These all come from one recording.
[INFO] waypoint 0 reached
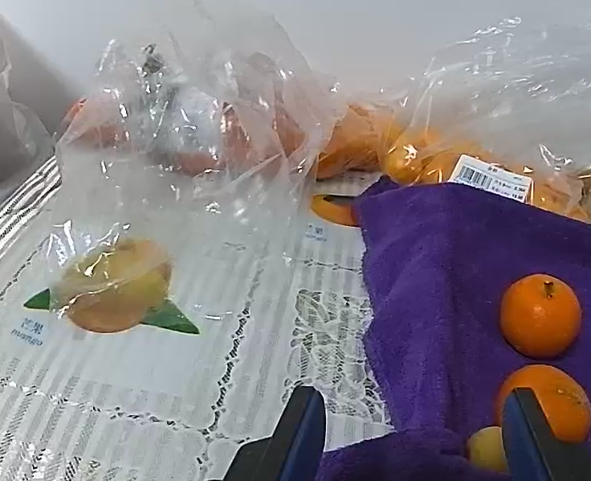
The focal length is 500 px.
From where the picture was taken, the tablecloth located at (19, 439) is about 0.158m away.
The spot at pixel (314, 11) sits 0.393m from the camera.
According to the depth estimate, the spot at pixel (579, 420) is 0.158m from the camera.
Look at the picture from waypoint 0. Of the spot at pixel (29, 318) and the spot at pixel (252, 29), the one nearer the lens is the spot at pixel (29, 318).
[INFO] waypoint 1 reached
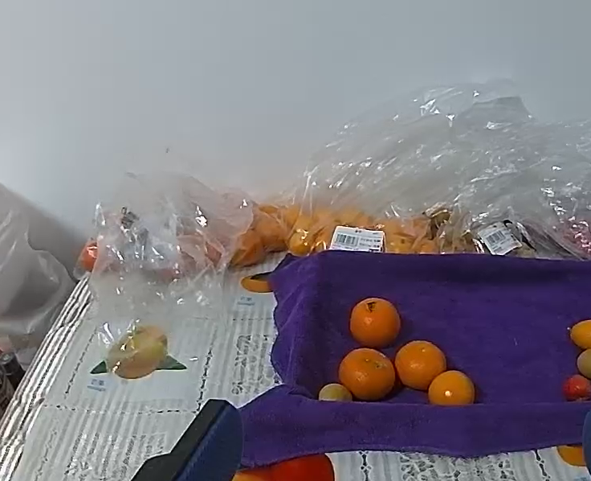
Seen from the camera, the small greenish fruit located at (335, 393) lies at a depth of 0.338m.
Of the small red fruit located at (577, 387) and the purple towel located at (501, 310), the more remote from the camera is the purple towel.
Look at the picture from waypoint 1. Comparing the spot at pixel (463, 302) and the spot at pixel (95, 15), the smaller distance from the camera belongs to the spot at pixel (463, 302).
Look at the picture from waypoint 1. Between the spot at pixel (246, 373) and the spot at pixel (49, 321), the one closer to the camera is the spot at pixel (246, 373).
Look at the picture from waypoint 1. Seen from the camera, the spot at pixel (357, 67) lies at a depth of 0.553m.
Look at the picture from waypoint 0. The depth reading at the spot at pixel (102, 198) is 0.238m.
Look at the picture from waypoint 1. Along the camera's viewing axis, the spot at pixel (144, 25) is 0.541m out.
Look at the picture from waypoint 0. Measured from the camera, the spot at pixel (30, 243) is 0.252m away.
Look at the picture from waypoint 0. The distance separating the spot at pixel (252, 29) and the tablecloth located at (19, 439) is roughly 0.260m.
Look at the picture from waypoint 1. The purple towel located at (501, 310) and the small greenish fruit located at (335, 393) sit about 0.204m from each other.
